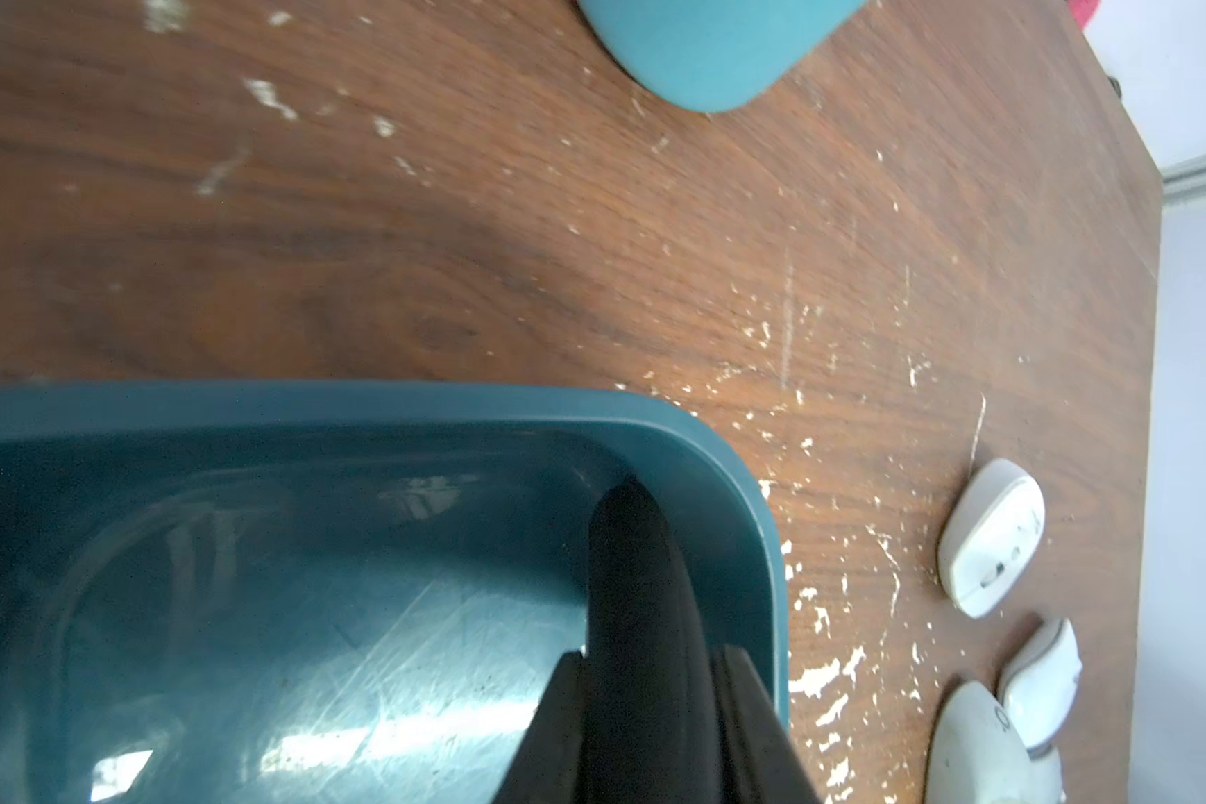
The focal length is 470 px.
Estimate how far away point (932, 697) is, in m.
0.280
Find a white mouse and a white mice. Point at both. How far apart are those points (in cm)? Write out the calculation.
White mouse: pixel (994, 528), depth ≈ 26.8 cm
White mice: pixel (994, 791), depth ≈ 25.5 cm
Difference across the image ≈ 13.2 cm
Depth difference = 26.8 − 25.5 = 1.3 cm
Straight-line distance = √(difference across the image² + depth difference²) = √(13.2² + 1.3²) = 13.3 cm
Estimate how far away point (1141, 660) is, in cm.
52.4
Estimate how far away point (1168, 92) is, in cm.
47.4
